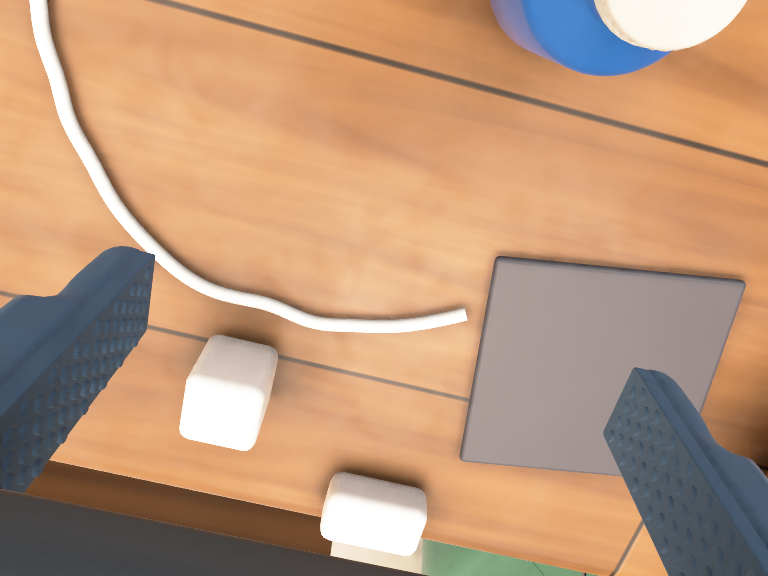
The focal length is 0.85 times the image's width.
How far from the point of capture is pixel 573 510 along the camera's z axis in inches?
13.48

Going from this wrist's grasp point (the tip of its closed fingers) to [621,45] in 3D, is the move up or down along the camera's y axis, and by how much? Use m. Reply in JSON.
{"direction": "up", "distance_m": 0.077}

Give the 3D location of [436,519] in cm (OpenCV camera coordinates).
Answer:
(2.8, 12.2, 34.7)

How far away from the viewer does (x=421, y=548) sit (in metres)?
1.287

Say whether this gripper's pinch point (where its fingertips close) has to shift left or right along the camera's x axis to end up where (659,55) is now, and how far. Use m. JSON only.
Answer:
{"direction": "right", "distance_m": 0.073}

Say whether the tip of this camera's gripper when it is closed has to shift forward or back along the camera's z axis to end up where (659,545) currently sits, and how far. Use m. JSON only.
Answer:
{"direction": "back", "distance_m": 0.028}

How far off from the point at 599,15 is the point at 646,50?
0.068ft

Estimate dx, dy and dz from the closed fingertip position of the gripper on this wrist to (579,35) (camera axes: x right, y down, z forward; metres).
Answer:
(0.049, -0.080, 0.019)

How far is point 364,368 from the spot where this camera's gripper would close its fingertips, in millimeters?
160

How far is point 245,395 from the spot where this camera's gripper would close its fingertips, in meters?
0.134

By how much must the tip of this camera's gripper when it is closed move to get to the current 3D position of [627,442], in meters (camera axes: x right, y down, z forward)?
(0.052, 0.020, -0.007)

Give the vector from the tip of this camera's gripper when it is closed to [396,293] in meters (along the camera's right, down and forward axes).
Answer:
(0.004, -0.011, 0.142)

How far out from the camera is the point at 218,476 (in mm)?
339

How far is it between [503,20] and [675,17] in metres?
0.096

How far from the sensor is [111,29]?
0.251m

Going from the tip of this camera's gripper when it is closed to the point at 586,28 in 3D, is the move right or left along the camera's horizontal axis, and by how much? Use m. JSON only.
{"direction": "right", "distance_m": 0.050}

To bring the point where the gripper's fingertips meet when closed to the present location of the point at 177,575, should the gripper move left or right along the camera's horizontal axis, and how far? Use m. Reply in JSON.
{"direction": "left", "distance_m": 0.020}

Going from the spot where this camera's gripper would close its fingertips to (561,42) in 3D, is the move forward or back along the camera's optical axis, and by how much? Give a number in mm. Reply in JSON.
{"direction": "forward", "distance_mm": 24}

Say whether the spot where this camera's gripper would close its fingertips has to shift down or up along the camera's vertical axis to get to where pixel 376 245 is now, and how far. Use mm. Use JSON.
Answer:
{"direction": "up", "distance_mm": 32}
